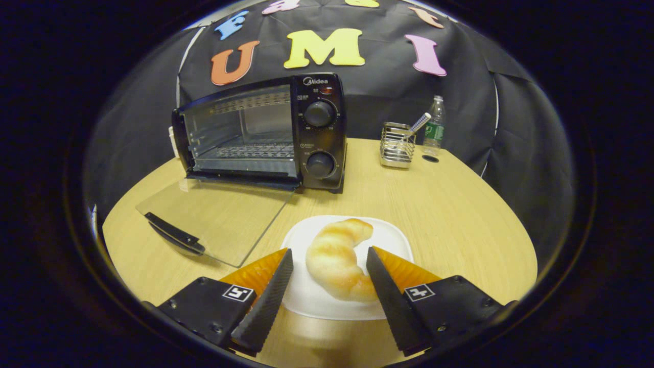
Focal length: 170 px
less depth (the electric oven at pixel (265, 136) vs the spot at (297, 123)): the spot at (297, 123)
